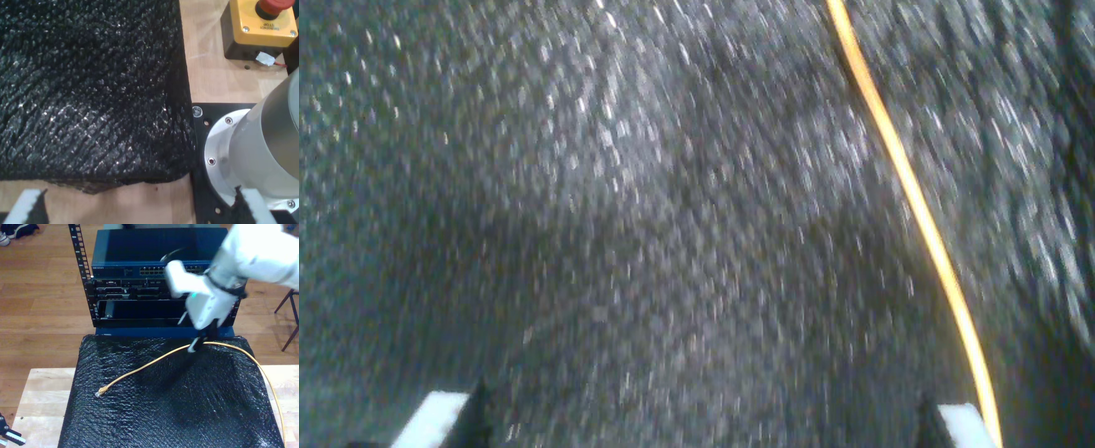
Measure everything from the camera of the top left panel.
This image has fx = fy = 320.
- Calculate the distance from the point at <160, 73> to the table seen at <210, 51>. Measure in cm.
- 14.9 cm
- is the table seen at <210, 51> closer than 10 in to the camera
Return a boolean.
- false
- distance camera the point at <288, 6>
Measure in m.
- 0.349 m
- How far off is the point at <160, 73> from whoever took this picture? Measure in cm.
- 29.1 cm
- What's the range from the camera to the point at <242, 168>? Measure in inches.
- 12.1 in
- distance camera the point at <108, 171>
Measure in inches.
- 9.6 in
